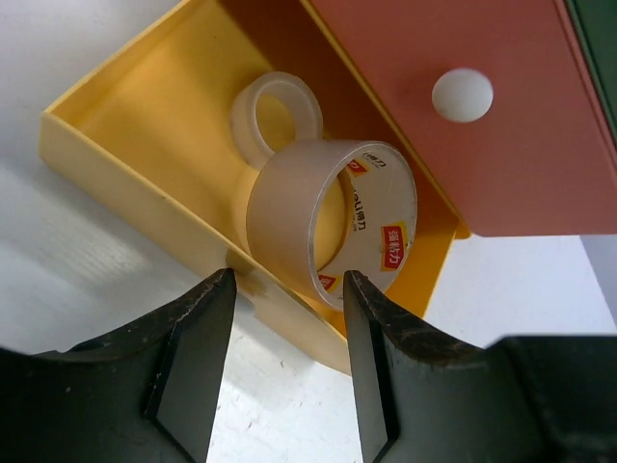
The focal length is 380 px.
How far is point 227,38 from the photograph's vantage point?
204 mm

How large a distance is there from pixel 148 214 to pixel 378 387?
4.26 inches

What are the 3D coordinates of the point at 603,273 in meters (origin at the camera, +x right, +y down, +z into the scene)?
(0.520, 0.066, 0.643)

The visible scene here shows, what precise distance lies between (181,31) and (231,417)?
0.653ft

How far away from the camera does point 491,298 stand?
1.250 feet

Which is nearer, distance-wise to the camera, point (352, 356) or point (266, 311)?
point (352, 356)

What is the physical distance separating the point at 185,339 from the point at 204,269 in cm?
9.0

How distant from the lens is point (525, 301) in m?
0.434

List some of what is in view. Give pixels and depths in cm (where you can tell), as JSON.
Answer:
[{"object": "small clear tape ring", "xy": [253, 107]}, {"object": "grey tape roll", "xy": [290, 206], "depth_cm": 16.2}, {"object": "yellow drawer", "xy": [126, 164]}]

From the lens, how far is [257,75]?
21.6cm

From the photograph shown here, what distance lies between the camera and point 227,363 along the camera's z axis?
197mm

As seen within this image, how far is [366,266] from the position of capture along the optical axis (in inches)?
8.62

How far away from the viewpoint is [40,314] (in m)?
0.148

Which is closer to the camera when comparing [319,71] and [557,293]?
[319,71]

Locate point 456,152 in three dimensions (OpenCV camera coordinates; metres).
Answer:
(0.069, -0.037, 0.168)

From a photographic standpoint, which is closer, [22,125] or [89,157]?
[89,157]

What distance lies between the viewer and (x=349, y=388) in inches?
9.87

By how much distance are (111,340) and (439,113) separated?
0.137 m
